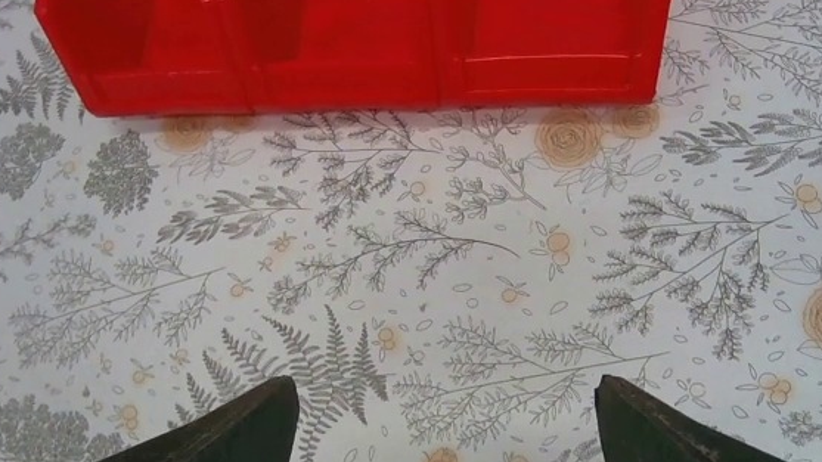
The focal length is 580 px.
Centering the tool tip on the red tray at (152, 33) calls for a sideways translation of 217 millimetres left.
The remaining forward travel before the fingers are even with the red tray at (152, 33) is 343 millimetres.
